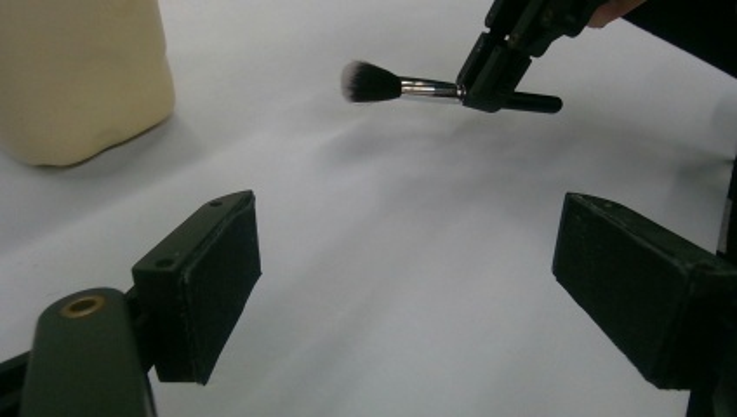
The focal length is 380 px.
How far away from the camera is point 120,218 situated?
0.18 meters

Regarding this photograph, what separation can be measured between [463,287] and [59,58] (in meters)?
0.21

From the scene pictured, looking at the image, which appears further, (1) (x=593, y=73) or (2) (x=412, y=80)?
(1) (x=593, y=73)

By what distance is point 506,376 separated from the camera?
0.591ft

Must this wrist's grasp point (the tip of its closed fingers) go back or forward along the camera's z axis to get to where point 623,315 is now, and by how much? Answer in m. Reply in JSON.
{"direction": "back", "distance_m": 0.035}

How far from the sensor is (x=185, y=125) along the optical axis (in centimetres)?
22.5

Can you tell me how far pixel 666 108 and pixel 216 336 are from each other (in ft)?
1.47

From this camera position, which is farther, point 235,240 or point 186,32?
point 186,32

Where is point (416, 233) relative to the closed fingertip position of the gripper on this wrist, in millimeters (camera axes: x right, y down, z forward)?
(17, 12, 105)

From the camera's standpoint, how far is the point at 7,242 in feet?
0.54

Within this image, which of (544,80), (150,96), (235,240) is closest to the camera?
(235,240)

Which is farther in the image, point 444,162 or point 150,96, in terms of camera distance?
point 444,162

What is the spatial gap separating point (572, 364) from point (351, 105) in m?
0.21

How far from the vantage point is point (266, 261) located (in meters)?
0.19

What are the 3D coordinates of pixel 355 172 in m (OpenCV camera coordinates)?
(-0.008, -0.022, 0.234)

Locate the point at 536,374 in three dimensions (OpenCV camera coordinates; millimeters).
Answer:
(82, 81, 184)

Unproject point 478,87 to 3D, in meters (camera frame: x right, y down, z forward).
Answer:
(0.065, -0.072, 0.223)

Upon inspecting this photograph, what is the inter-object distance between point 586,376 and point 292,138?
21.0 centimetres

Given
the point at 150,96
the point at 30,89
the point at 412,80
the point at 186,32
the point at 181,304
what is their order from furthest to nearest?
1. the point at 186,32
2. the point at 412,80
3. the point at 150,96
4. the point at 30,89
5. the point at 181,304

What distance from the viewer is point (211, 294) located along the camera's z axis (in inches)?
2.93

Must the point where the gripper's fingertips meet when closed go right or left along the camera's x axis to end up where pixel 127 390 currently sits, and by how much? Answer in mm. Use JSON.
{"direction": "left", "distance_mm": 40}

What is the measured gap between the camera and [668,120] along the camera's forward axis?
35.1cm

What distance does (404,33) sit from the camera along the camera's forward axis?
1.119 ft

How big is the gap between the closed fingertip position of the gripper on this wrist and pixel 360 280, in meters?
0.09

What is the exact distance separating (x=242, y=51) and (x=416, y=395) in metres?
0.26

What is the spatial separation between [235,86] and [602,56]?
0.38 meters

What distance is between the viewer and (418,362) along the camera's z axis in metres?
0.17
